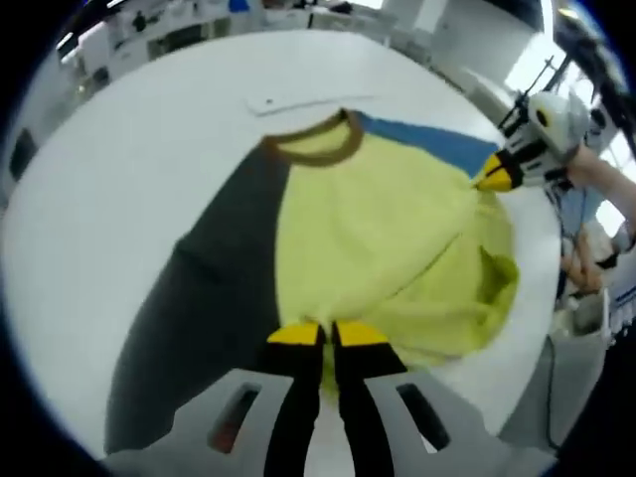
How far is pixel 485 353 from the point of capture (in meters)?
0.161

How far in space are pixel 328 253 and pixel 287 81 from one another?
31.3 cm

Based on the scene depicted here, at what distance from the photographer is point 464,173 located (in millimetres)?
264

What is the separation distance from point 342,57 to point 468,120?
0.376 m

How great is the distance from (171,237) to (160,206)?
0.041 meters

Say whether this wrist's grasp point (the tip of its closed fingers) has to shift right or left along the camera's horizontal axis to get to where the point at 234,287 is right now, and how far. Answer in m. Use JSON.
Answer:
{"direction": "left", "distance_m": 0.067}

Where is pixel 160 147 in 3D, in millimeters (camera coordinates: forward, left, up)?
(191, 210, 108)

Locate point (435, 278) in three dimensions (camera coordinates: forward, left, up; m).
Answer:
(0.166, -0.098, -0.041)

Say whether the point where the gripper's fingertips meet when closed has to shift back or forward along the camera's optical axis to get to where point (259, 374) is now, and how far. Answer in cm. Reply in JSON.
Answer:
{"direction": "back", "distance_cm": 6.6}

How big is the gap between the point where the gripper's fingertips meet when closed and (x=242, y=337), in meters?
0.064

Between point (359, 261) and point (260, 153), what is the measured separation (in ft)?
0.489

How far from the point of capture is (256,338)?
0.440 ft

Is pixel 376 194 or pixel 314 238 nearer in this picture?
pixel 314 238

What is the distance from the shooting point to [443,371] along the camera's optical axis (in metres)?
0.147

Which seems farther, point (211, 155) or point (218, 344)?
point (211, 155)

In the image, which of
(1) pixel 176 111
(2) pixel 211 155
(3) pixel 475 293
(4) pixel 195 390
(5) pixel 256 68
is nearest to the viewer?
(4) pixel 195 390

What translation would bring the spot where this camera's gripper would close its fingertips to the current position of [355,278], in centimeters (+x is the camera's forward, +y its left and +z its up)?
(4.1, -2.6, 1.4)

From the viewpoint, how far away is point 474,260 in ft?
0.630

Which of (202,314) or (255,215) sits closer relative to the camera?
(202,314)

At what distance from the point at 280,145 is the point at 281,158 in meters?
0.021

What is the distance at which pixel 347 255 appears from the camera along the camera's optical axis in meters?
0.175

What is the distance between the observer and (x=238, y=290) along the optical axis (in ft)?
0.481

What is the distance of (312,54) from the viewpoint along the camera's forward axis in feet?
1.286

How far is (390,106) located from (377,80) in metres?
0.122

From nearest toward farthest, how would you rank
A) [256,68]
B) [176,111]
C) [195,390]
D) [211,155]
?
[195,390]
[211,155]
[176,111]
[256,68]

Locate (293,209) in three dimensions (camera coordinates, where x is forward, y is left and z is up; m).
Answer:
(0.185, 0.028, 0.021)

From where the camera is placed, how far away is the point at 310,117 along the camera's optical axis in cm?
25.5
